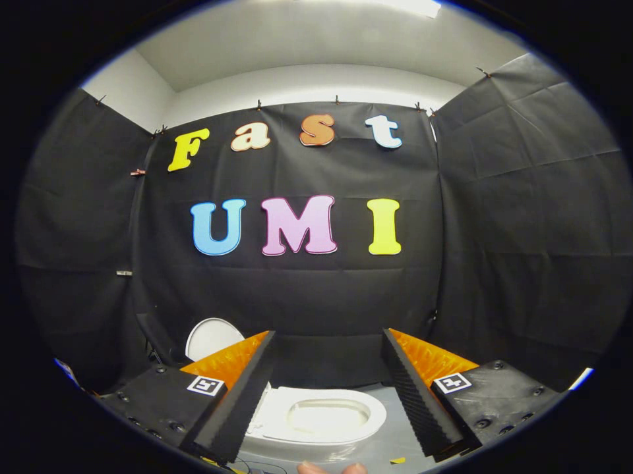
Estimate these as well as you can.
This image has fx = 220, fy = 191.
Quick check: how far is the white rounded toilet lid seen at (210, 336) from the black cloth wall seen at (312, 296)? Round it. It's about 0.55 m.
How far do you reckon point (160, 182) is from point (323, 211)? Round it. About 1.07 m, straight-line.
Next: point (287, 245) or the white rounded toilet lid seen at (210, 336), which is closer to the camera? Looks like the white rounded toilet lid seen at (210, 336).
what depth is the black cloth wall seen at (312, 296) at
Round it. That's 0.97 m.
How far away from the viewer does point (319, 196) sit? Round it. 1.04 m.
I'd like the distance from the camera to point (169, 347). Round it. Roughly 0.95 m.
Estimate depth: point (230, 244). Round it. Estimated at 1.02 m.
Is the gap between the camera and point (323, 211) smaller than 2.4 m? yep
